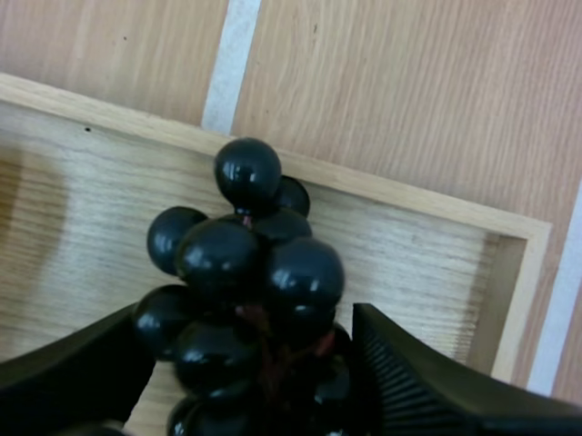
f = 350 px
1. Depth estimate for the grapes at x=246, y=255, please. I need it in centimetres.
8.1 cm
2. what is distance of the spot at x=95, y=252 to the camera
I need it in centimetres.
13.2 cm
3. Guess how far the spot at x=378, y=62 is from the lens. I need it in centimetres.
14.3 cm
